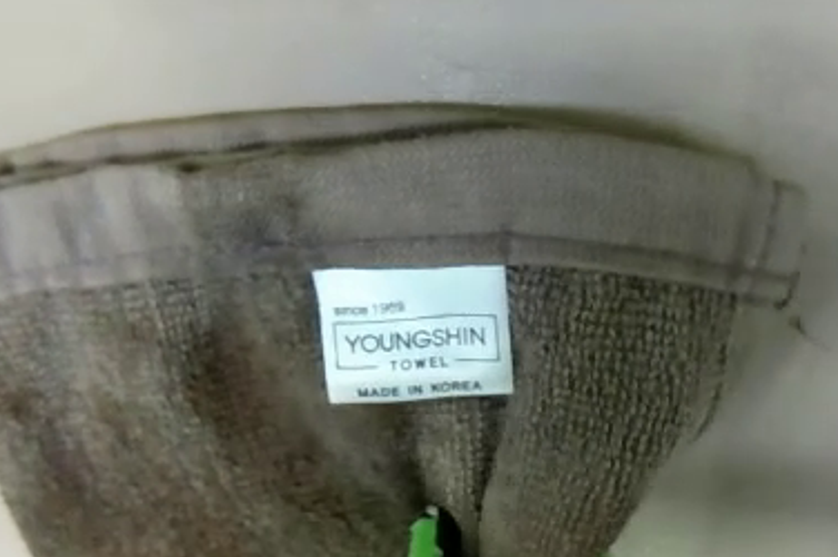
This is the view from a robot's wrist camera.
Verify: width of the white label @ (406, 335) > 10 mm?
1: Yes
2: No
1
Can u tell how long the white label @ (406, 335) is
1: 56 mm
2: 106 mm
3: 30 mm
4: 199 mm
3
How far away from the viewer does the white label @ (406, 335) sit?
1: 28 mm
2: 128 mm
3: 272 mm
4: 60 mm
2
